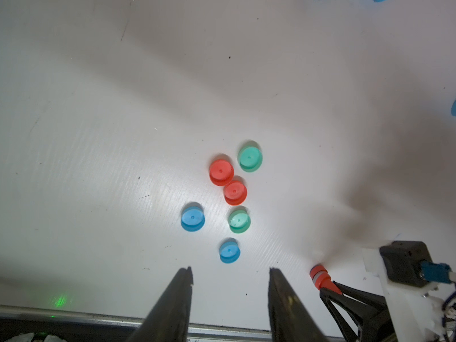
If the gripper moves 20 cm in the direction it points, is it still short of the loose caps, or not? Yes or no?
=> No
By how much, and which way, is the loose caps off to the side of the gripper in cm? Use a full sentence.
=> For the fingers to line up with the loose caps, the hand should shift 0.5 cm right.
